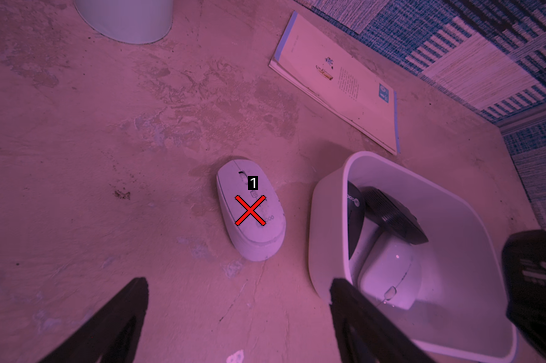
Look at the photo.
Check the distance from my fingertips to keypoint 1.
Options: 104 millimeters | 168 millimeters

104 millimeters

